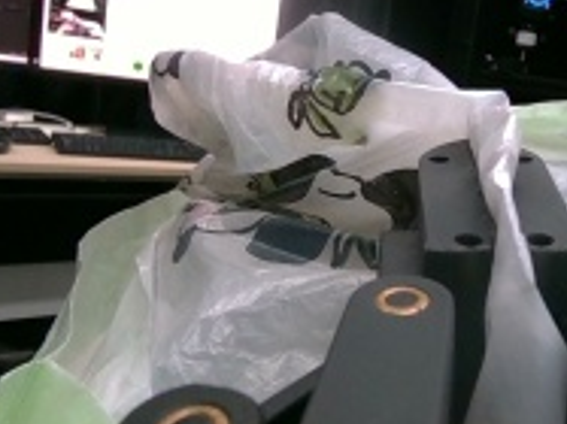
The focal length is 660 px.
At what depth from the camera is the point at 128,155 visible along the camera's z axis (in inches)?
61.52

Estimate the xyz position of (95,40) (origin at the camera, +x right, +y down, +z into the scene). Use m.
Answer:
(-0.464, -0.436, 1.751)

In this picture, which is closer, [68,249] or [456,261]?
[456,261]

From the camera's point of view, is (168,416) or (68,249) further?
(68,249)

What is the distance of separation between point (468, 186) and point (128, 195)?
6.400 ft

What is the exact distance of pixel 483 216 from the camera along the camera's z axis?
88 mm

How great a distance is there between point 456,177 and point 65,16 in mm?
1778

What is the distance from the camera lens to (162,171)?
1520 mm

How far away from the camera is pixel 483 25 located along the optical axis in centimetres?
141.1

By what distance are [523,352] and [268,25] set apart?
6.026ft

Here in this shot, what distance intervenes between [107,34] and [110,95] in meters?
0.270

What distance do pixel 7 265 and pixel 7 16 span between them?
2.108 feet

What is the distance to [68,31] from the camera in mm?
1731

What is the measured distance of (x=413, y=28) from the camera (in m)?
1.401

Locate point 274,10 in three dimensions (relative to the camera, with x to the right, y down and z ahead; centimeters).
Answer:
(-2.1, -55.8, 182.2)

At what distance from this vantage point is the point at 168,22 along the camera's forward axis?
5.829ft

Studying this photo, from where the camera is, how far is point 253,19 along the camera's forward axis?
1816mm

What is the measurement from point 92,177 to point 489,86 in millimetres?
883

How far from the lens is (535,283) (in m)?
0.077

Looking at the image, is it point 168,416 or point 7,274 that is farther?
point 7,274

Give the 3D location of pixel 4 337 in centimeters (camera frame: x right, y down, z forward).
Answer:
(-79.0, 35.9, 213.1)
